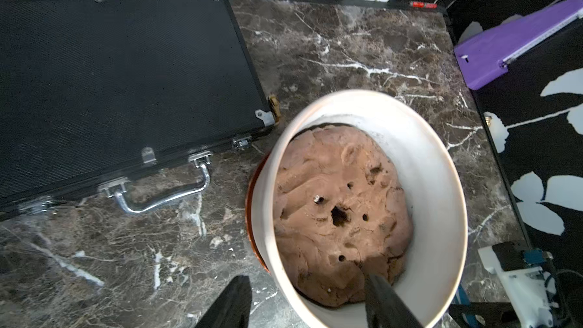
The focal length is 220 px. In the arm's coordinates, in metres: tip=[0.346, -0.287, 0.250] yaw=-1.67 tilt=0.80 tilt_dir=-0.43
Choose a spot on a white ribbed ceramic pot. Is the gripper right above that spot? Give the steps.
White ribbed ceramic pot: at (404, 135)
Going straight down, the gripper lands at: (281, 265)
Offset right in the image ~ 0.142 m
Offset up in the image ~ 0.115 m
Image right, in the arm's axes = (cos(yaw), sin(yaw)) = (cos(-1.67), sin(-1.67)) = (-0.099, -0.995)
Image up, in the arm's axes = (-sin(yaw), cos(yaw)) = (0.995, -0.099)
Move = offset right * image right + offset up * image up = 0.142 * (-0.099, -0.995) + 0.115 * (0.995, -0.099) = (0.100, -0.153) m
Goal = tip + move = (0.346, -0.287) + (0.100, -0.153) = (0.446, -0.440) m
Distance to move = sqrt(0.100**2 + (-0.153)**2) = 0.183 m
Lined up (within 0.02 m)? 0.183 >= 0.02, so no
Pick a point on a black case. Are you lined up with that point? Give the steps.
Black case: at (127, 74)
Going straight down, the gripper lands at: (281, 265)
Offset right in the image ~ -0.158 m
Offset up in the image ~ 0.178 m
Image right, in the arm's axes = (cos(yaw), sin(yaw)) = (cos(-1.67), sin(-1.67)) = (-0.099, -0.995)
Image up, in the arm's axes = (-sin(yaw), cos(yaw)) = (0.995, -0.099)
Move = offset right * image right + offset up * image up = -0.158 * (-0.099, -0.995) + 0.178 * (0.995, -0.099) = (0.193, 0.140) m
Goal = tip + move = (0.346, -0.287) + (0.193, 0.140) = (0.539, -0.147) m
Distance to move = sqrt(0.193**2 + 0.140**2) = 0.238 m
Lined up (within 0.02 m)? 0.238 >= 0.02, so no
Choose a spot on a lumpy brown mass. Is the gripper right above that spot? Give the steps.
Lumpy brown mass: at (341, 220)
Going straight down, the gripper lands at: (281, 265)
Offset right in the image ~ 0.080 m
Offset up in the image ~ 0.030 m
Image right, in the arm's axes = (cos(yaw), sin(yaw)) = (cos(-1.67), sin(-1.67)) = (-0.099, -0.995)
Image up, in the arm's axes = (-sin(yaw), cos(yaw)) = (0.995, -0.099)
Move = offset right * image right + offset up * image up = 0.080 * (-0.099, -0.995) + 0.030 * (0.995, -0.099) = (0.022, -0.083) m
Goal = tip + move = (0.346, -0.287) + (0.022, -0.083) = (0.368, -0.370) m
Distance to move = sqrt(0.022**2 + (-0.083)**2) = 0.086 m
Lined up (within 0.02 m)? 0.086 >= 0.02, so no
